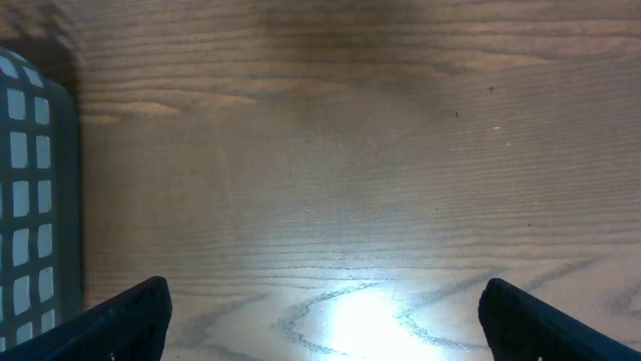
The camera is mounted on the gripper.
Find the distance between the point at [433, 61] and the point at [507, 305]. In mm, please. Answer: 264
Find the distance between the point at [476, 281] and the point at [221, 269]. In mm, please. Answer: 242
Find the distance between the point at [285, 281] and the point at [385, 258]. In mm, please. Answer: 97
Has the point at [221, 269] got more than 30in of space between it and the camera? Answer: No
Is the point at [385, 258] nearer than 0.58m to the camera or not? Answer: Yes
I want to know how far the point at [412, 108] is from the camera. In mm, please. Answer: 300
